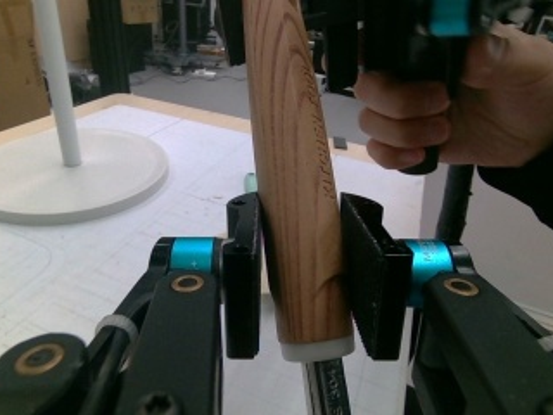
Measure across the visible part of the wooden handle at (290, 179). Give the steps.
True size ≈ 1.7 cm
Endpoints: (258, 184), (332, 174)
Size in the image = sqrt((332 - 258)^2 + (184 - 174)^2) = 75 px
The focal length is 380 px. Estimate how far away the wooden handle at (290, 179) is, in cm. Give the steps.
Depth = focal length * true size / size in the image = 380 * 1.7 / 75 = 8.6 cm
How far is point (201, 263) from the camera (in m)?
0.078
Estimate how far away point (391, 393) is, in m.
0.230
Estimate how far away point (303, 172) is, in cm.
8.1
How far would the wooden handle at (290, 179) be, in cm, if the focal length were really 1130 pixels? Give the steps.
Depth = focal length * true size / size in the image = 1130 * 1.7 / 75 = 25.6 cm
